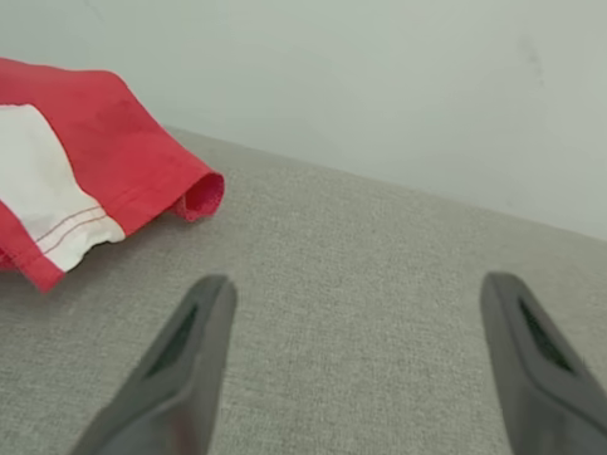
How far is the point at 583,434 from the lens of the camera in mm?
70

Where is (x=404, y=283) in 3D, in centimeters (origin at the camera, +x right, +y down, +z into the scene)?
(5.1, 2.9, 31.6)

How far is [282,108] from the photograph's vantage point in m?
0.625

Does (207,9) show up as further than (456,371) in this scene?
Yes

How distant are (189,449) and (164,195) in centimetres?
21.6

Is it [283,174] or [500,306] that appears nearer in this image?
[500,306]

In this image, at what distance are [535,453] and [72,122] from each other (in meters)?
0.244

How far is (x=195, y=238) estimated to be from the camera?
0.313m

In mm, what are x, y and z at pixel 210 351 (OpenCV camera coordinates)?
(-14, 18, 92)

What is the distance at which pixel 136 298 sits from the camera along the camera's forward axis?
268mm

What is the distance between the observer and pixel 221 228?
326mm

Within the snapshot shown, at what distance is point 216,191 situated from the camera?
32.5 centimetres

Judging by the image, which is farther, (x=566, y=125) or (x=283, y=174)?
(x=566, y=125)

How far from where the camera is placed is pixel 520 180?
2.111 ft

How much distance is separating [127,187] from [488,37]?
0.415m

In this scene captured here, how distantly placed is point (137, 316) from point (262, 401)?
0.065 metres

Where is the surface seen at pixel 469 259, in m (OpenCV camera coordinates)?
(0.095, 0.019, 0.355)

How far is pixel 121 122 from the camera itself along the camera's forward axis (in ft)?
0.977

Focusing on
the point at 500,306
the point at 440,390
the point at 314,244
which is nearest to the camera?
the point at 500,306

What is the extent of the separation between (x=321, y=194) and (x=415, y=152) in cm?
27.5

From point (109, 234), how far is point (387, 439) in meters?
0.134

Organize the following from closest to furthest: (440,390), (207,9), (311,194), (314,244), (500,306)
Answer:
1. (500,306)
2. (440,390)
3. (314,244)
4. (311,194)
5. (207,9)

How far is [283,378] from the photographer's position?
0.803ft
